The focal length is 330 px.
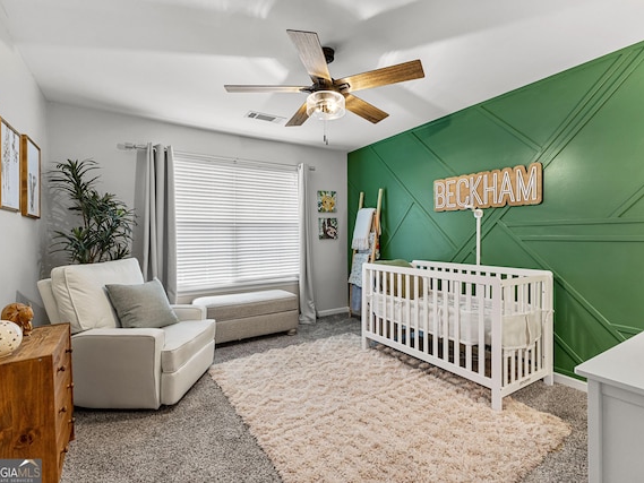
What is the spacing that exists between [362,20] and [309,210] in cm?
269

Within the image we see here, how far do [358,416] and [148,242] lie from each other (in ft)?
8.41

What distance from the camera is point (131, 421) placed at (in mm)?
2019

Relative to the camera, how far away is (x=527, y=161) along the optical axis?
2.63 meters

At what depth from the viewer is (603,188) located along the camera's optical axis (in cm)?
220

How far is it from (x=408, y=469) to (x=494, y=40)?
243cm

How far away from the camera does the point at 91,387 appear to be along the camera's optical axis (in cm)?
207

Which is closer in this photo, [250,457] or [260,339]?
[250,457]

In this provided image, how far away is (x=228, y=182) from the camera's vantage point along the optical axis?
393cm

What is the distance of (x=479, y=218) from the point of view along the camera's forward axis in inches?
117

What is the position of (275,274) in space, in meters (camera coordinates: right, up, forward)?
(-0.59, -0.42, 4.26)

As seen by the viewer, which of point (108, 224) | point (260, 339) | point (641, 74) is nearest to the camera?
point (641, 74)

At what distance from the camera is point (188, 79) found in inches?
102

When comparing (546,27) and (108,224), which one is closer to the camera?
(546,27)

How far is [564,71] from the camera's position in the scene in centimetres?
236

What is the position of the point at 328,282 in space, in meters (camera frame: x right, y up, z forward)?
(0.10, -0.57, 4.64)

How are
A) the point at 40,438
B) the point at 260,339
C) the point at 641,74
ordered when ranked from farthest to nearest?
the point at 260,339 → the point at 641,74 → the point at 40,438

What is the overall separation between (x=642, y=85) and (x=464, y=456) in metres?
2.46

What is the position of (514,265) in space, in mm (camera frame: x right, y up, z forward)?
(1628, -201, 2761)

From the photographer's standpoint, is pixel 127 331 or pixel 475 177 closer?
pixel 127 331

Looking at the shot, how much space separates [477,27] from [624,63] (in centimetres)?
108

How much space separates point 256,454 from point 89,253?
2.28m

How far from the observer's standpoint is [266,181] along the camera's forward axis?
4.17 meters
